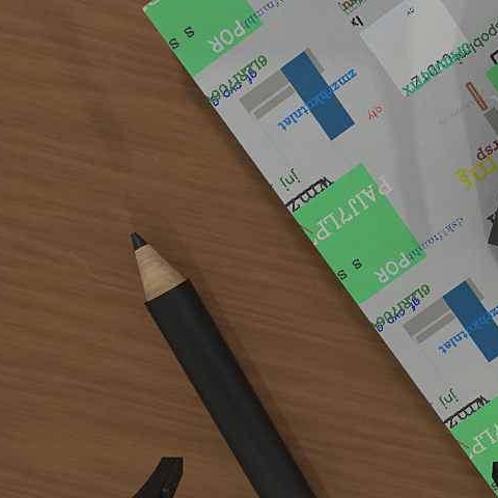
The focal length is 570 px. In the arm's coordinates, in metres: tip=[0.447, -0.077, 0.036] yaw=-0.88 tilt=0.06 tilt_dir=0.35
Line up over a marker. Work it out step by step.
Marker: pixel (218, 378)
Spot straight below the gripper: (326, 392)
Gap right in the picture ≈ -0.040 m
Gap up in the picture ≈ 0.011 m
Picture right, in the arm's axes = (cos(yaw), sin(yaw)) = (cos(-0.88), sin(-0.88)) = (0.637, -0.771)
Picture up, in the arm's axes = (-sin(yaw), cos(yaw)) = (0.771, 0.637)
Move = gap right × picture right + gap up × picture up = -0.040 × (0.637, -0.771) + 0.011 × (0.771, 0.637) = (-0.017, 0.038) m
New position = tip + move = (0.447, -0.077) + (-0.017, 0.038) = (0.430, -0.039) m
Distance to move = √((-0.017)² + 0.038²) = 0.042 m
Already lined up (within 0.02 m)? 0.042 ≥ 0.02, so no
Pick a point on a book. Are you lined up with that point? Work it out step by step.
Book: pixel (419, 205)
Spot straight below the gripper: (326, 392)
Gap right in the picture ≈ 0.029 m
Gap up in the picture ≈ 0.073 m
Picture right, in the arm's axes = (cos(yaw), sin(yaw)) = (cos(-0.88), sin(-0.88)) = (0.637, -0.771)
Picture up, in the arm's axes = (-sin(yaw), cos(yaw)) = (0.771, 0.637)
Move = gap right × picture right + gap up × picture up = 0.029 × (0.637, -0.771) + 0.073 × (0.771, 0.637) = (0.075, 0.024) m
New position = tip + move = (0.447, -0.077) + (0.075, 0.024) = (0.522, -0.053) m
Distance to move = √(0.075² + 0.024²) = 0.079 m
Lined up (within 0.02 m)? 0.079 ≥ 0.02, so no
